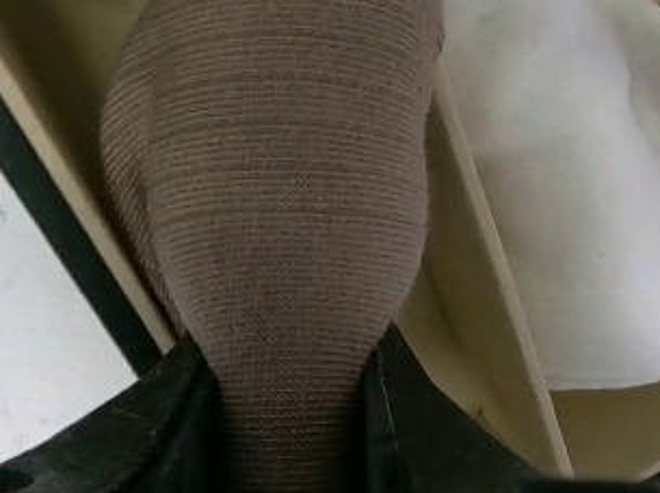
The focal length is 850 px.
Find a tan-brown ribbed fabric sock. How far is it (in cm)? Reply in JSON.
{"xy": [271, 96], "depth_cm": 11.4}
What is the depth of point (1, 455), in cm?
18.9
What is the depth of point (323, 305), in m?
0.12
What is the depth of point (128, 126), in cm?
12.1
